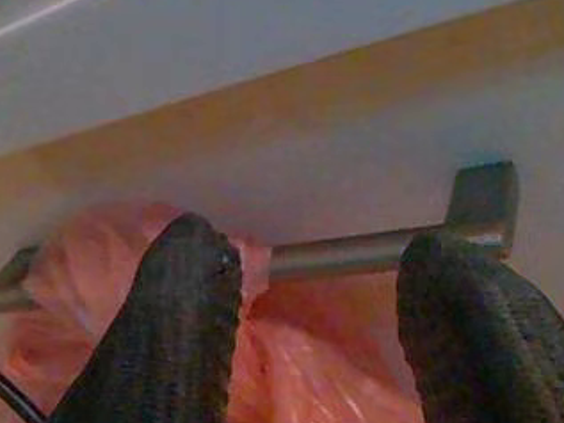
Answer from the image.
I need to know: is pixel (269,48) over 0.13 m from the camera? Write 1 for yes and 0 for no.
1
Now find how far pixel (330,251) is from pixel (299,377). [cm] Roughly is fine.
4 cm
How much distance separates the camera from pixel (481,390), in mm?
72 mm
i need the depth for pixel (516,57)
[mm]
164 mm
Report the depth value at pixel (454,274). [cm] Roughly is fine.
9 cm
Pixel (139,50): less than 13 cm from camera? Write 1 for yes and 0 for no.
0
